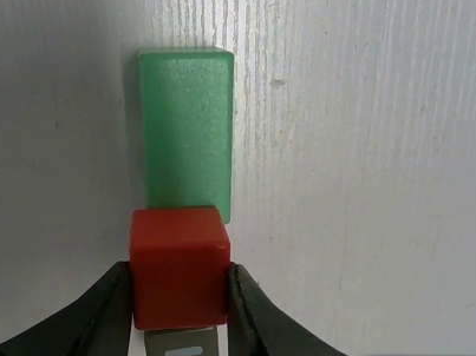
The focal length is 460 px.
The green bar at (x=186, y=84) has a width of 29 mm.
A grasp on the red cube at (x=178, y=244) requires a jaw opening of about 28 mm.
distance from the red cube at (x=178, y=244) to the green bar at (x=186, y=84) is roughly 51 mm
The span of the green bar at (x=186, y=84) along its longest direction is 51 mm.
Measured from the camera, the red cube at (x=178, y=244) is 136 mm away.
